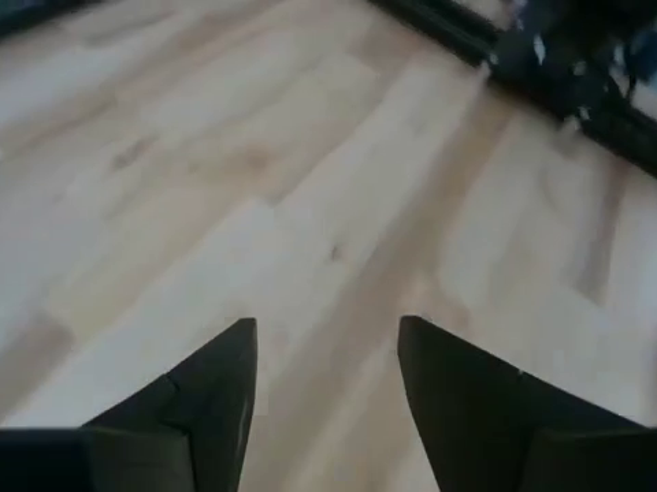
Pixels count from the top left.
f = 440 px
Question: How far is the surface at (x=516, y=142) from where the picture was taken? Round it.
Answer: 18 in

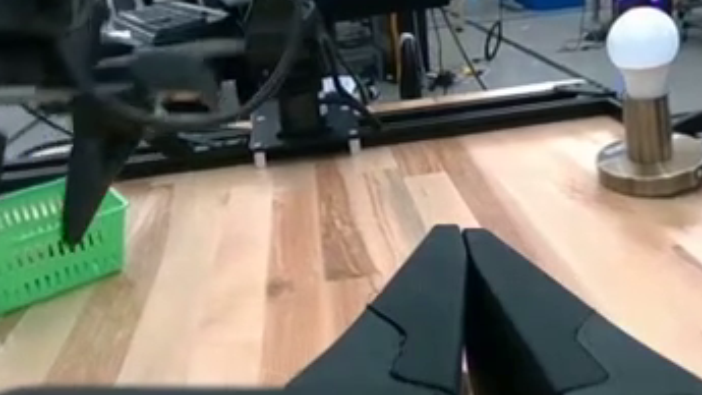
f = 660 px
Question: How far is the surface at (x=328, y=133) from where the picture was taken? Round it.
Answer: 30 in

